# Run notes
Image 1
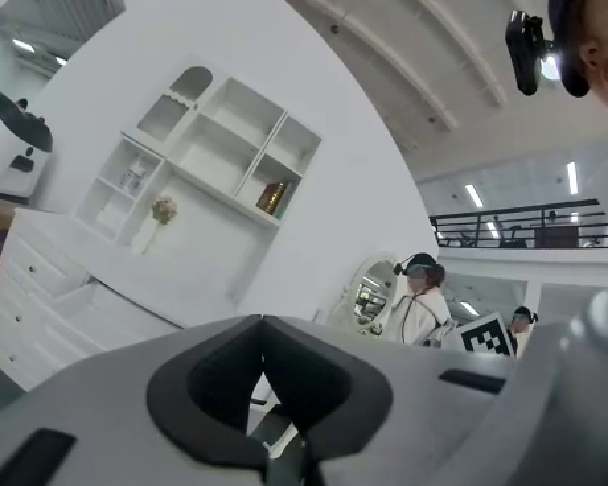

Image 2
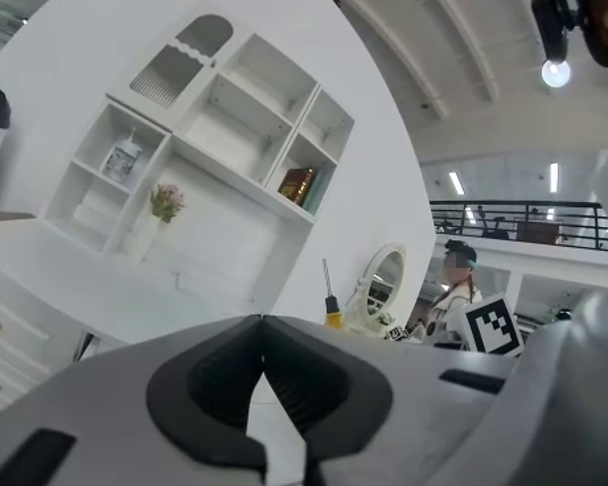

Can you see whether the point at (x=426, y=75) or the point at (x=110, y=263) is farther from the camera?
point at (x=426, y=75)
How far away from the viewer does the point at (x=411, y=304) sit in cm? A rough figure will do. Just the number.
220
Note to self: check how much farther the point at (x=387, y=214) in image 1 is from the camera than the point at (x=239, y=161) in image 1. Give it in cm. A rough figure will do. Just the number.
64
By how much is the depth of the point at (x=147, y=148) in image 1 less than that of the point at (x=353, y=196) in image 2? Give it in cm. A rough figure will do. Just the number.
65
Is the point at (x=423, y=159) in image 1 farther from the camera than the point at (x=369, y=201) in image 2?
yes
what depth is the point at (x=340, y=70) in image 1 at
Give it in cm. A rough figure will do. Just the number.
155
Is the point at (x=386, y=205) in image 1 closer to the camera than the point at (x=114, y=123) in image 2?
no
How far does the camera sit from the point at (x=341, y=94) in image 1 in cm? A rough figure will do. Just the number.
154
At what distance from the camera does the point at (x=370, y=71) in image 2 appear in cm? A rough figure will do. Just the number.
139
